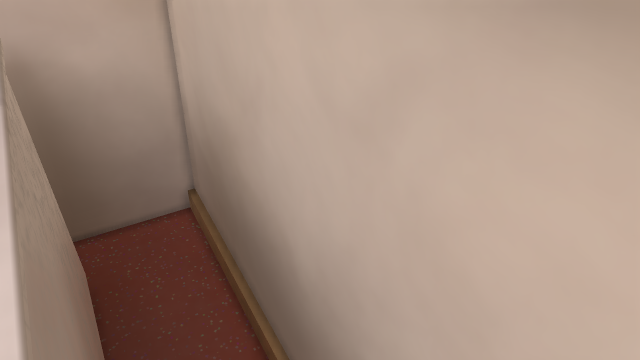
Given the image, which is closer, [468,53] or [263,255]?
[468,53]

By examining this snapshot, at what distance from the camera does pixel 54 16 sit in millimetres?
1279

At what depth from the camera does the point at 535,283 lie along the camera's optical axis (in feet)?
1.410

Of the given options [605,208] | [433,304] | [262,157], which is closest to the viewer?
[605,208]

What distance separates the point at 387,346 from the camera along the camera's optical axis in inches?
28.90

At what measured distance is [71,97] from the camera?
4.665 feet

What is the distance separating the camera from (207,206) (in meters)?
1.728

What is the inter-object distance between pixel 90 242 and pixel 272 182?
106.2 centimetres

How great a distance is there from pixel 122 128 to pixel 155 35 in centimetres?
33.9

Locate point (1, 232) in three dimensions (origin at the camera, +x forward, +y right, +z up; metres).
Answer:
(0.571, -0.396, -0.065)

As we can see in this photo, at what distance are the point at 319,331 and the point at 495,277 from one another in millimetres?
603

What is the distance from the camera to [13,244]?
558mm

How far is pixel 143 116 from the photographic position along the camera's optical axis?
5.166ft

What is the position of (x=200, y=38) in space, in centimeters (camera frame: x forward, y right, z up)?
(119.0, -30.9, 36.6)

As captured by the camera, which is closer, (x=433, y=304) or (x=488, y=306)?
(x=488, y=306)

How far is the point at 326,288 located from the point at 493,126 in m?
0.560

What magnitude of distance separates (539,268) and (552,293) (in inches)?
0.95

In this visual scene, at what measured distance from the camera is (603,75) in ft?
1.062

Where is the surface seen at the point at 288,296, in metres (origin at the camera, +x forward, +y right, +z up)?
(1.133, -0.078, -0.287)

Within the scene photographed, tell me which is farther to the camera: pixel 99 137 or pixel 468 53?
pixel 99 137

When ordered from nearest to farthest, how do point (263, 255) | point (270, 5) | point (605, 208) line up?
point (605, 208) < point (270, 5) < point (263, 255)

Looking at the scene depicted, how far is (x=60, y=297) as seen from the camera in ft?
2.836

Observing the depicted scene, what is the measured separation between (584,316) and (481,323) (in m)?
0.137
